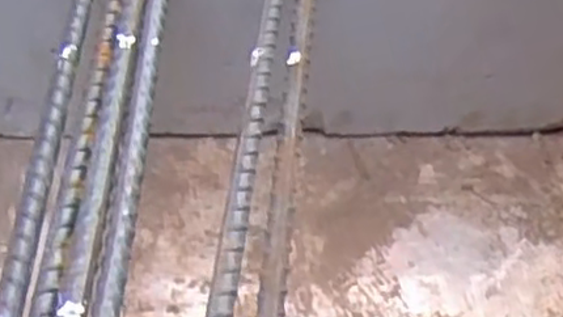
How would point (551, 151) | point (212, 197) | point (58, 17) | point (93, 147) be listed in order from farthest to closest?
point (551, 151) → point (212, 197) → point (58, 17) → point (93, 147)

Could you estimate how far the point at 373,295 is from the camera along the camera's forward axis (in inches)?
23.06

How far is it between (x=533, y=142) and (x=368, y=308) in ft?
0.688

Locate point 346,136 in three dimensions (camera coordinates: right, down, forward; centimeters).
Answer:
(4.9, -1.7, 66.6)

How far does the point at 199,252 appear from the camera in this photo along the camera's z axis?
0.591 meters

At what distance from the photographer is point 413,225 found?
0.629 meters

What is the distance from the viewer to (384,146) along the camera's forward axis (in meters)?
0.669

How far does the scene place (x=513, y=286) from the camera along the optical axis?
0.603 m

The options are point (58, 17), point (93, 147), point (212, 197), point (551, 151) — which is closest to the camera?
point (93, 147)

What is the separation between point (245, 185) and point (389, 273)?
0.824 feet

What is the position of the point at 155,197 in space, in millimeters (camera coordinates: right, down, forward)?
(-89, 27, 615)

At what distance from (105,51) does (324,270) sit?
0.245 metres

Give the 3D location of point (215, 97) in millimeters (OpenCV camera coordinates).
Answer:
(-48, -44, 625)

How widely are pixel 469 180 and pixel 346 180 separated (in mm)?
92

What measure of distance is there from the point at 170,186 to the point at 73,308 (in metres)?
0.311

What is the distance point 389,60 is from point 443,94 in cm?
5.8

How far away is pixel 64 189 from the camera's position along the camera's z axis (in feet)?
1.193

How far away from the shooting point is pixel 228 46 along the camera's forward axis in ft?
1.905

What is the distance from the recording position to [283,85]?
16.26 inches

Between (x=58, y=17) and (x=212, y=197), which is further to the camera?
(x=212, y=197)

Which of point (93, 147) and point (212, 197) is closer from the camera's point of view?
point (93, 147)

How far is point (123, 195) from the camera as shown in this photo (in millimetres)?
353
